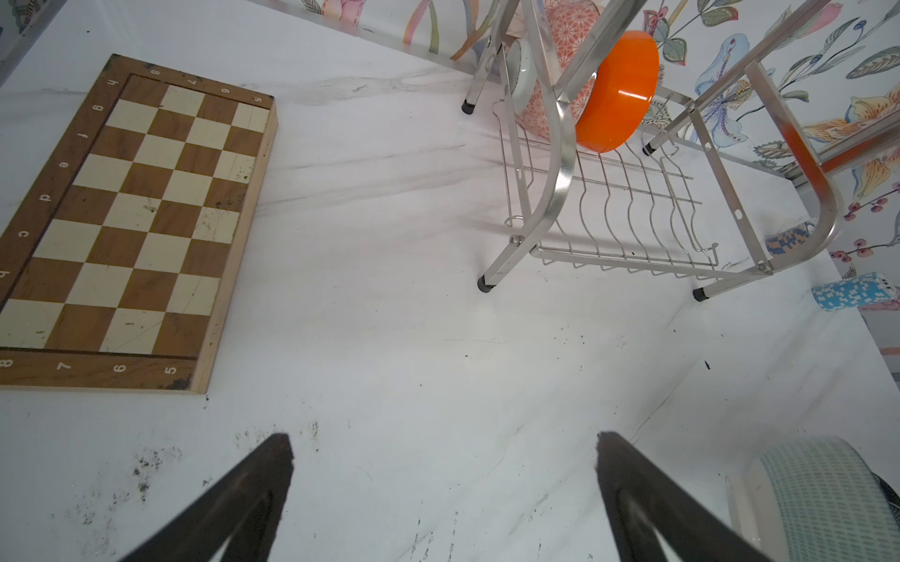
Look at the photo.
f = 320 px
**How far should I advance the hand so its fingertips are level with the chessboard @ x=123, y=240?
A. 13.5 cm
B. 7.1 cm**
A

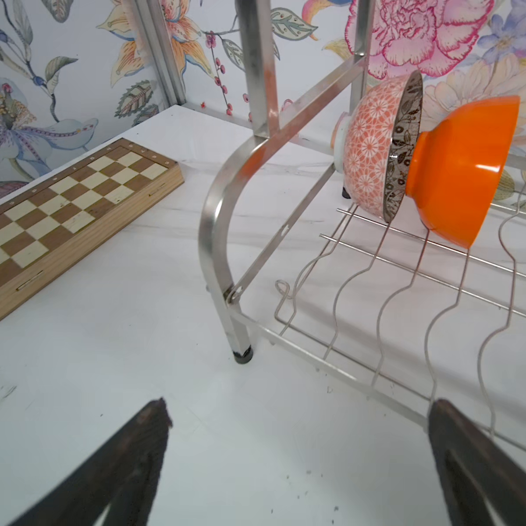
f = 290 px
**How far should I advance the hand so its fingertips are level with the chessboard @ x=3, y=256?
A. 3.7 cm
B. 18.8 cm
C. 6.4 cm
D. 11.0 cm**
B

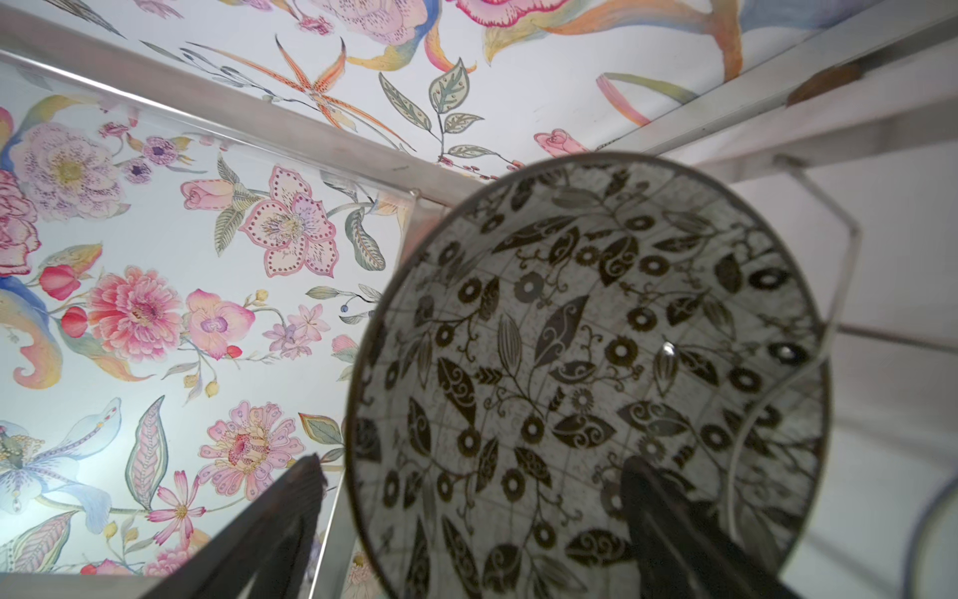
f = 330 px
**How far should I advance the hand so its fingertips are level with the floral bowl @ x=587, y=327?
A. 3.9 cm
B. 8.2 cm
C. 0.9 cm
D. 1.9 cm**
A

